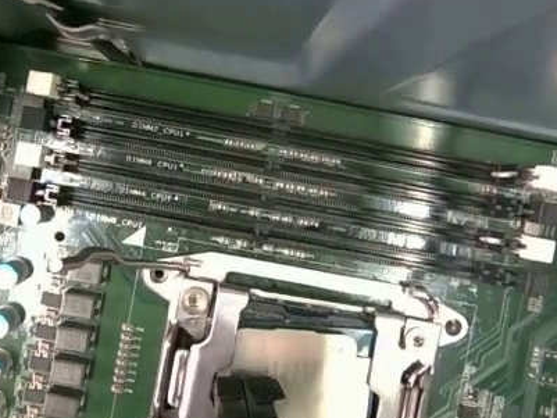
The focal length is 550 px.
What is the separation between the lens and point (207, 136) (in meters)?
0.168

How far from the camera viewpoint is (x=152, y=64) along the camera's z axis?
0.168m

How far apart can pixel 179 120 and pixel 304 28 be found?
0.056 meters

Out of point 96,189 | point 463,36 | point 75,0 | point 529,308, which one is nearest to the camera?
point 463,36

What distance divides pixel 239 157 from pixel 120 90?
0.139 ft

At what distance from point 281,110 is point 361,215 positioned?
0.135 ft

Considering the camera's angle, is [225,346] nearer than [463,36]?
No

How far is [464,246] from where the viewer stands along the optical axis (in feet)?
0.591

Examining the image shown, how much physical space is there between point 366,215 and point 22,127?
0.105 m

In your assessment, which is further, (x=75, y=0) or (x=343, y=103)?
(x=343, y=103)

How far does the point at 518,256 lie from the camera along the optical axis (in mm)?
168

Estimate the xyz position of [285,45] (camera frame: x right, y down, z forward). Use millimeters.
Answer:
(2, -42, 141)

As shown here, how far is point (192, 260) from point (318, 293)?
0.133ft

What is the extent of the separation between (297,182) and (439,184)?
44mm

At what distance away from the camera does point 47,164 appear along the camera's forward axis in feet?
0.490

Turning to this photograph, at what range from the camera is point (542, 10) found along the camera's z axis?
0.298 ft

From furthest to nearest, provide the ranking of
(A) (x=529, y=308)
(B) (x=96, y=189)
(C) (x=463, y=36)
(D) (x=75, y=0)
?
(A) (x=529, y=308) > (B) (x=96, y=189) > (D) (x=75, y=0) > (C) (x=463, y=36)

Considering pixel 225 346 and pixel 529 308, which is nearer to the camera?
pixel 225 346

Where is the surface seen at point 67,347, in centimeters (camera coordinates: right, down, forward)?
(-6.3, 4.2, 16.0)

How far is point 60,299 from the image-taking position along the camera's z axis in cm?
16.4

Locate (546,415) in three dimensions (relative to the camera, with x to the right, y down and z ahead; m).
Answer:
(0.085, 0.066, 0.189)

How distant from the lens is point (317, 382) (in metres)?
0.171

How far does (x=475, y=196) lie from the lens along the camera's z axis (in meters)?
0.179
